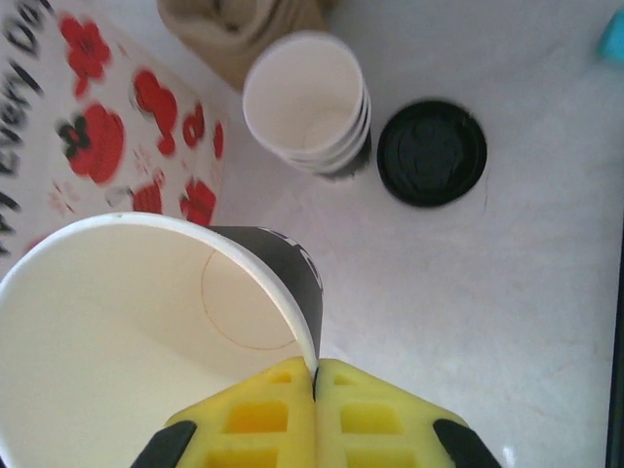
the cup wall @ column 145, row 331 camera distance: 13.8 centimeters
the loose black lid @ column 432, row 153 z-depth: 34.0 centimeters
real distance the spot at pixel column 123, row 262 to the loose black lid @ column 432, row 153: 29.0 centimeters
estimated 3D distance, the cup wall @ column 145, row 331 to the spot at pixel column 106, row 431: 3.3 centimeters
